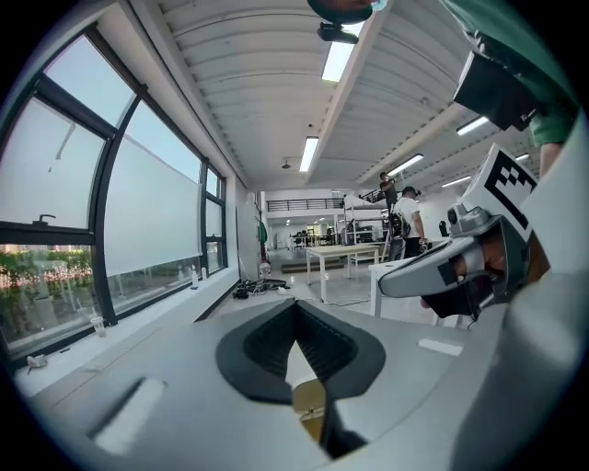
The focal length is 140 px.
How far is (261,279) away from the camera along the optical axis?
2890 millimetres

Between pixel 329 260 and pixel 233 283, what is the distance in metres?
2.808

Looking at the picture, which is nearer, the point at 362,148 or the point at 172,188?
the point at 172,188

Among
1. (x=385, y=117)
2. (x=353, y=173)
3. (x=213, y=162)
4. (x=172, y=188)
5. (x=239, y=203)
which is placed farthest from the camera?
(x=353, y=173)

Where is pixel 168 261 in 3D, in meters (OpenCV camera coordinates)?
(-1.519, 0.366, 1.355)

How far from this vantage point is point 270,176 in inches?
156.97

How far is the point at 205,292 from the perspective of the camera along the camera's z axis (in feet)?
5.255

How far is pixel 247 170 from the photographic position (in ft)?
11.555

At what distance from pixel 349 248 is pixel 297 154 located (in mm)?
2362

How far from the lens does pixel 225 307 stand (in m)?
1.808

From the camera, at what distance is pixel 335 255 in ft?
6.104

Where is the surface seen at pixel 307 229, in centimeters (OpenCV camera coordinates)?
(57.3, -9.8, 517.2)

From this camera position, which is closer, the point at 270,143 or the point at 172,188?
the point at 172,188

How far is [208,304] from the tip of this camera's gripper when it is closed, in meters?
2.123

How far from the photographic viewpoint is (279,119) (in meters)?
1.861

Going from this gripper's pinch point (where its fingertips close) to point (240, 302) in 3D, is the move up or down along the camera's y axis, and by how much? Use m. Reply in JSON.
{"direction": "down", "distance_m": 1.079}

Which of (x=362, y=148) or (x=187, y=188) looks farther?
(x=362, y=148)

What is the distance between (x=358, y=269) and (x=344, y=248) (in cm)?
191.6

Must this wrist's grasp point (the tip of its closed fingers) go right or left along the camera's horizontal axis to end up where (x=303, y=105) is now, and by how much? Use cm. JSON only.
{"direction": "right", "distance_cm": 14.8}

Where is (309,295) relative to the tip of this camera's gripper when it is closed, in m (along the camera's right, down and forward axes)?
(0.272, 0.990, 2.030)

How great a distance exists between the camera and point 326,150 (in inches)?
109.36

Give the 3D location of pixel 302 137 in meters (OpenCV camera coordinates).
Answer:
(0.187, -1.815, 2.355)

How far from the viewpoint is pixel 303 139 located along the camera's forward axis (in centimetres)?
241.9

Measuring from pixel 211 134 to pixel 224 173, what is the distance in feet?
4.028

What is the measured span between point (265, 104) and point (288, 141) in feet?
3.143

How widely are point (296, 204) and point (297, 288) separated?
332.4cm

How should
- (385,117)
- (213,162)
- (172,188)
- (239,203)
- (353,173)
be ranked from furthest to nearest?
(353,173) → (239,203) → (213,162) → (385,117) → (172,188)
